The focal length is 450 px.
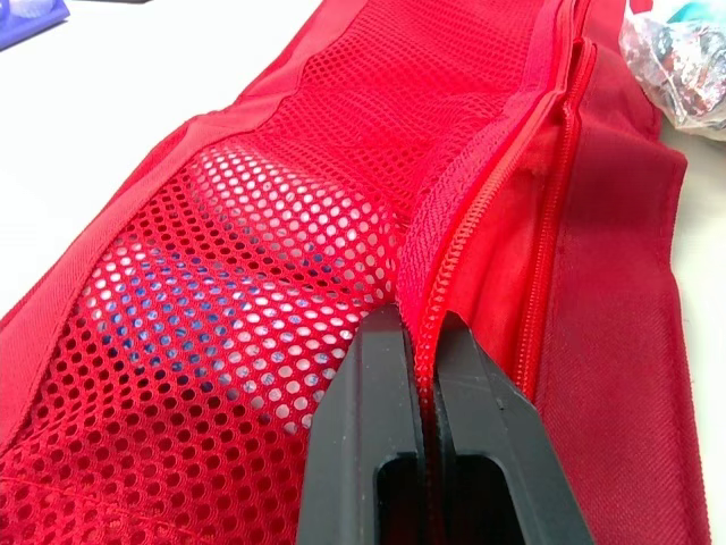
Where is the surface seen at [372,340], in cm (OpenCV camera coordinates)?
(0.2, 1.1, 7.3)

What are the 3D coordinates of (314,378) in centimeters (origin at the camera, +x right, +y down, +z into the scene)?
(-1.0, 2.1, 8.9)

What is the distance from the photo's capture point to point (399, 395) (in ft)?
0.20

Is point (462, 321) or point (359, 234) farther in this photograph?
point (359, 234)

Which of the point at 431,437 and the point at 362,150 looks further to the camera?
the point at 362,150

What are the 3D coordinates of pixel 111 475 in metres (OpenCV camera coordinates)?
(-0.046, 0.037, 0.081)

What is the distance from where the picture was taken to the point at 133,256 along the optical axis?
10.6 centimetres

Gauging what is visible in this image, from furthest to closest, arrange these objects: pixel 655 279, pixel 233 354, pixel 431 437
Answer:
pixel 655 279 > pixel 233 354 > pixel 431 437

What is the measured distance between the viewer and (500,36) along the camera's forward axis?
15.8 cm

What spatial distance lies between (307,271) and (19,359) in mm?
68

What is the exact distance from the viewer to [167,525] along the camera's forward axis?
7.5 centimetres

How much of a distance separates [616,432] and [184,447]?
0.302ft

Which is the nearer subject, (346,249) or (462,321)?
(462,321)

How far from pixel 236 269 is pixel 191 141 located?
0.209 ft

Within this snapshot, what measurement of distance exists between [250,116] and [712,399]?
0.16 meters

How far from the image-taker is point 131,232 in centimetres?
11.5

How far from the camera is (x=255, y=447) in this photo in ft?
0.28

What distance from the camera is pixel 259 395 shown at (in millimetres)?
88

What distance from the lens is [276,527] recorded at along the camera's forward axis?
7.6 cm

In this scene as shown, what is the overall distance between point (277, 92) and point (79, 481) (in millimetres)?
138

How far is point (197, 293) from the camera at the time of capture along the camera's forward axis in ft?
0.33

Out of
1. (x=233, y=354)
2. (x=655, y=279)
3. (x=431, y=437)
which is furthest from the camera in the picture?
(x=655, y=279)

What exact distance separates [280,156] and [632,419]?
0.12 metres
